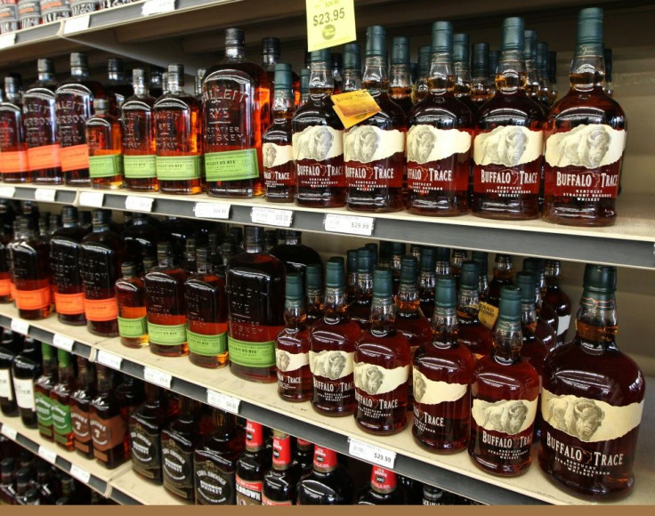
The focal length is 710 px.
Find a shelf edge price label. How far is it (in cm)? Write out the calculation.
Position in the image: (349, 224)
Endpoints: (323, 221), (373, 227)
Span in pixels = sqrt((373 - 323)^2 + (227 - 221)^2) = 50 px
Real span ≈ 7.5 cm
Depth = focal length * real span / span in pixels = 710 * 7.5 / 50 = 106.5 cm
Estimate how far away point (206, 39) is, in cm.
156.3
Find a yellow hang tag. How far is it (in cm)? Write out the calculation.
Position in the image: (354, 107)
Endpoints: (334, 108), (379, 106)
Span in pixels = sqrt((379 - 334)^2 + (108 - 106)^2) = 45 px
Real span ≈ 6.7 cm
Depth = focal length * real span / span in pixels = 710 * 6.7 / 45 = 105.7 cm
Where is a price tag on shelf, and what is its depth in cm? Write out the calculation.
Position in the image: (371, 453)
Endpoints: (348, 444), (394, 462)
Span in pixels = sqrt((394 - 348)^2 + (462 - 444)^2) = 49 px
Real span ≈ 7.6 cm
Depth = focal length * real span / span in pixels = 710 * 7.6 / 49 = 110.1 cm
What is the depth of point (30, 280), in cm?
169.8
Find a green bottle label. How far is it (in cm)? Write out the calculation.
Position in the image: (231, 165)
Endpoints: (205, 167), (258, 163)
Span in pixels = sqrt((258 - 205)^2 + (167 - 163)^2) = 53 px
Real span ≈ 9.5 cm
Depth = focal length * real span / span in pixels = 710 * 9.5 / 53 = 127.3 cm
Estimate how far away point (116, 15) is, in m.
1.276
